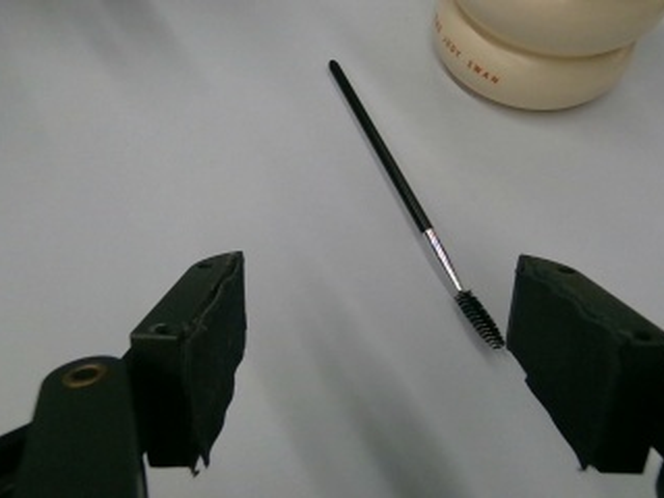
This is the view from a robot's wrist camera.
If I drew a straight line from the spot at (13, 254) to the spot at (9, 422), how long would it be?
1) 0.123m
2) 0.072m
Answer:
2
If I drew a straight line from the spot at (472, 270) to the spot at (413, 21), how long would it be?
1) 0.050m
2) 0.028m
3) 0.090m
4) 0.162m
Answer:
4
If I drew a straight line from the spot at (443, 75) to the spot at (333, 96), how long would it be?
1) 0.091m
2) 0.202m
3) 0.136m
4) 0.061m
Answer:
4
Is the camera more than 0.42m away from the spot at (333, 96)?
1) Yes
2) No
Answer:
2
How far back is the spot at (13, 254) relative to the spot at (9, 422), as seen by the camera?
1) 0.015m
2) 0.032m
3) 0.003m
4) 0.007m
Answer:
2
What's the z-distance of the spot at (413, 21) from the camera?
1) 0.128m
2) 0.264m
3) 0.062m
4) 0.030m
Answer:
2
